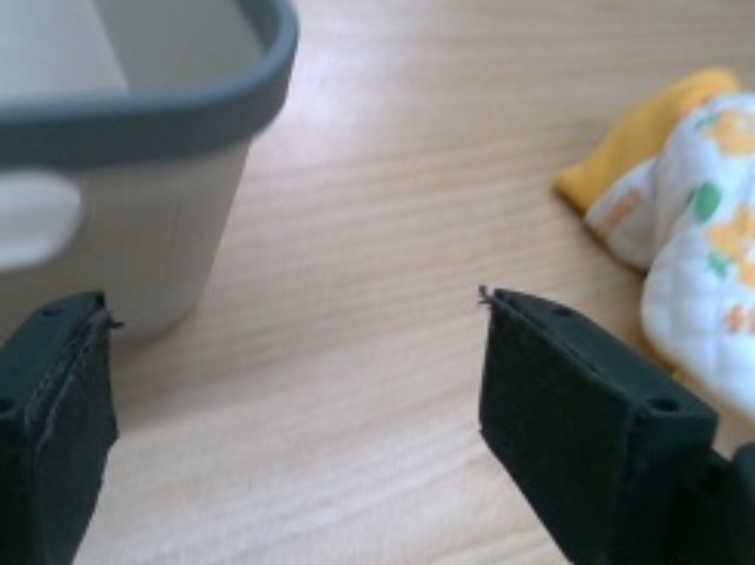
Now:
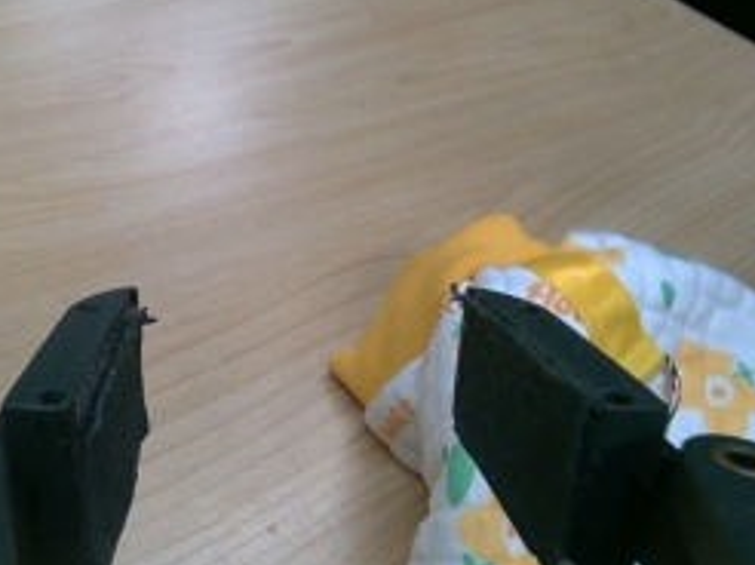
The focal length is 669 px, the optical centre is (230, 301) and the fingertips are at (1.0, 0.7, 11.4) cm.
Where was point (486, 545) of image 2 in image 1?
[729, 246]
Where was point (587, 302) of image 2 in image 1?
out of view
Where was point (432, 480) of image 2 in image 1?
[670, 223]
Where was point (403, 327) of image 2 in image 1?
[633, 142]
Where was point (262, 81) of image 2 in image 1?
out of view
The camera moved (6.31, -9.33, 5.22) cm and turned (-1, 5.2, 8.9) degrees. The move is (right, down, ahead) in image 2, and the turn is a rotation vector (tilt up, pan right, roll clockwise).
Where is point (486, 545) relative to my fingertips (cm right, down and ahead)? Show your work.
Same point in image 1: (729, 246)
Lens distortion: small
Without the rotation = (729, 246) rotated by (1, -5.2, -8.9) degrees = (627, 170)
Shift in y = 170 - 545 = -375 px
Pixels from centre = 170 - 301 = -131 px
Depth = (focal length · move down - pixels from centre · move ahead) / shift = (669 · (-9.33) - (-131) · 5.22) / (-375) = (-6241.77 - (-683.82)) / (-375) = -5557.95 / (-375) = 14.8 cm
Right of the camera = (x - centre x) · depth / focal length = (486 - 230) · 14.8 / 669 = 5.7 cm
Down from the camera = (y - centre y) · depth / focal length = (545 - 301) · 14.8 / 669 = 5.4 cm
Offset = (right, down, depth) - fingertips = (5.7, 5.4, 14.8) - (1.0, 0.7, 11.4) = (4.7, 4.7, 3.4) cm
Between the fingers? no
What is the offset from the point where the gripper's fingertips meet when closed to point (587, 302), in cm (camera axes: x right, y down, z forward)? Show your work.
Same point in image 1: out of view, so can't triangulate
Depth ≈ 18.5 cm
Right of the camera = (x - centre x) · depth / focal length = (587 - 230) · 18.5 / 669 = 9.9 cm
Down from the camera = (y - centre y) · depth / focal length = (302 - 301) · 18.5 / 669 = 0.0 cm
Offset = (right, down, depth) - fingertips = (9.9, 0.0, 18.5) - (1.0, 0.7, 11.4) = (8.9, -0.7, 7.1) cm
Between the fingers? no
